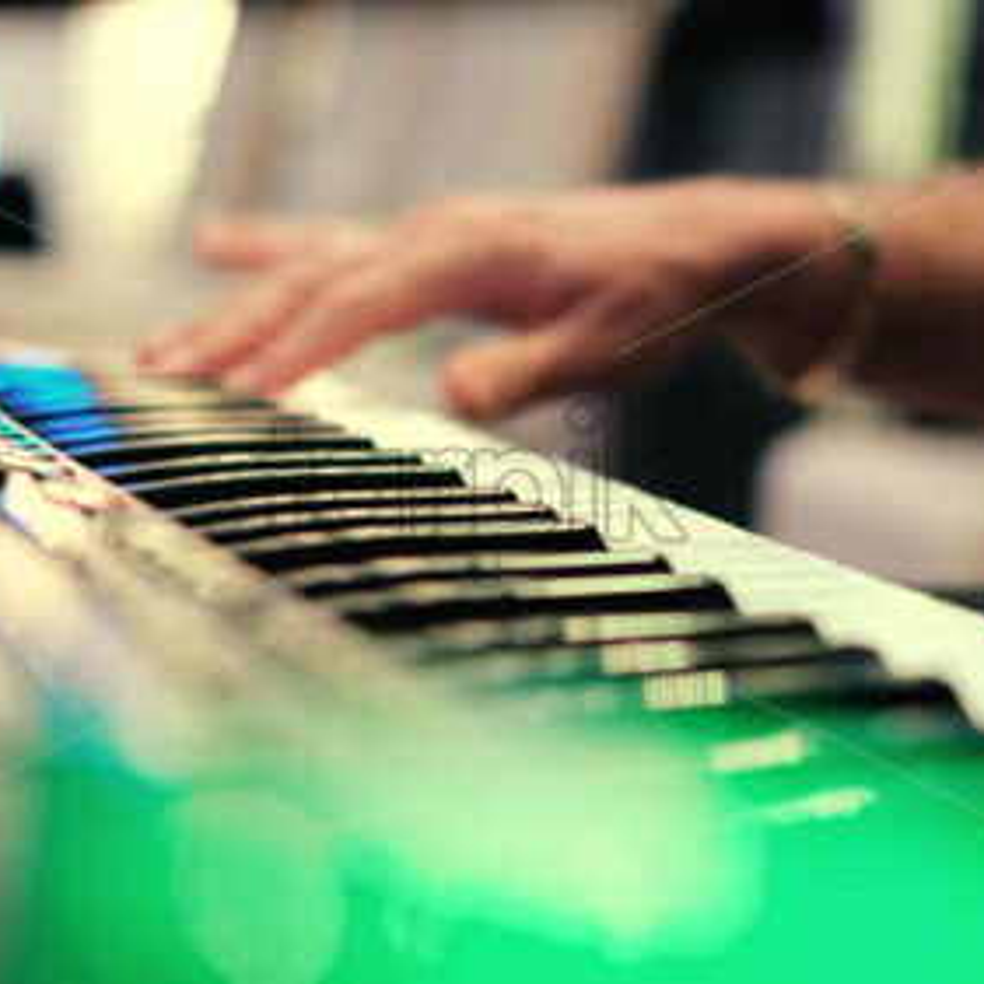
more remote of the black piano key at (726, 691) and the gold bracelet at (859, 309):
the gold bracelet
approx. length of the black piano key at (726, 691):
81 millimeters
